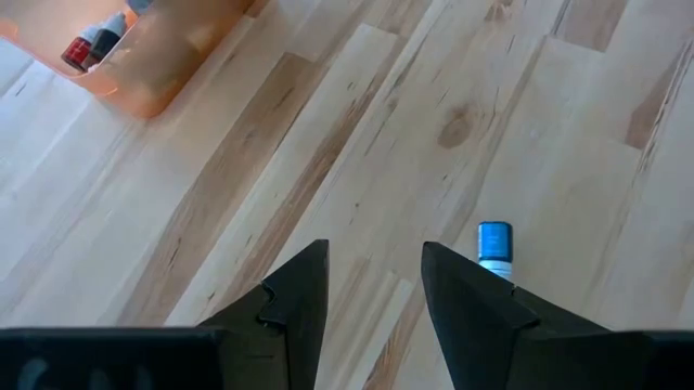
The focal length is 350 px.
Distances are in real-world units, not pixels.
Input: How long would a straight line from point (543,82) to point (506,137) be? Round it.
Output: 0.05 metres
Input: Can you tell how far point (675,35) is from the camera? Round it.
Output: 0.25 metres
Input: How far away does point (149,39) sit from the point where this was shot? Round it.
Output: 0.25 metres
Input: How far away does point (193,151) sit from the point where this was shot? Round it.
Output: 0.27 metres
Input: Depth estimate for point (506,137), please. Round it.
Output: 0.24 metres
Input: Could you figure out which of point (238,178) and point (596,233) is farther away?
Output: Point (238,178)
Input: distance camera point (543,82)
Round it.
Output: 0.25 metres
